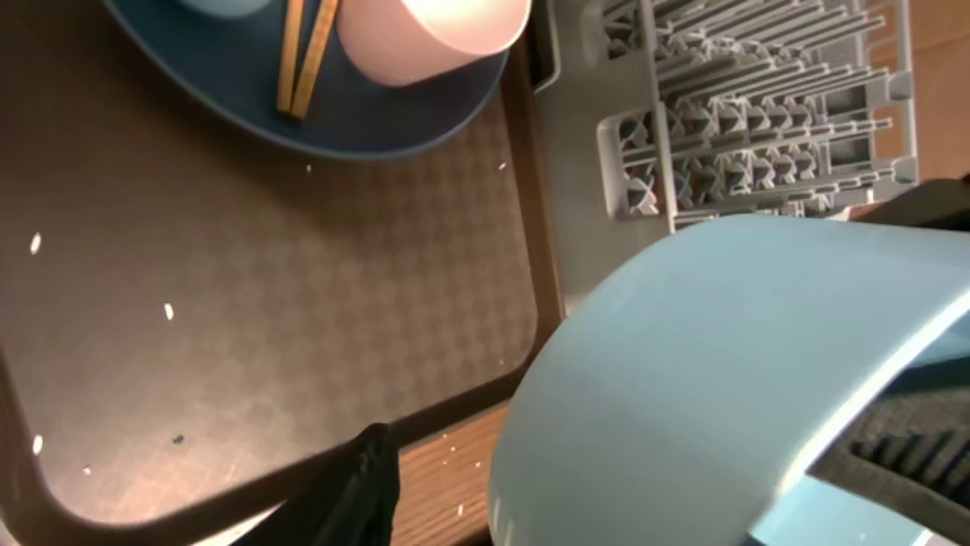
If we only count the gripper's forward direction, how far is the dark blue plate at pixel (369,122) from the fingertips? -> around 20.3 centimetres
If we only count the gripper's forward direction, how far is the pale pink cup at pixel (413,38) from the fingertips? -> around 17.3 centimetres
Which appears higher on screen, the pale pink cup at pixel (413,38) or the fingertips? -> the pale pink cup at pixel (413,38)
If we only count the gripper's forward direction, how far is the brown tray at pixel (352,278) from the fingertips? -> around 17.3 centimetres
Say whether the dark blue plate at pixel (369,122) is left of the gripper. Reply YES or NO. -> YES
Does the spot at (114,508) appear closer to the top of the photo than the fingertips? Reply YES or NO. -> NO
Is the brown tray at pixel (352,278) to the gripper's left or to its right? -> left
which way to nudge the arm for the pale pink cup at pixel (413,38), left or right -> left
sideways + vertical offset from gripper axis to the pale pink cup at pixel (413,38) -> left by 3.4 centimetres, then up by 7.0 centimetres
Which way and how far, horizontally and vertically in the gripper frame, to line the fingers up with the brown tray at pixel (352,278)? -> left by 7.5 centimetres, then down by 5.0 centimetres
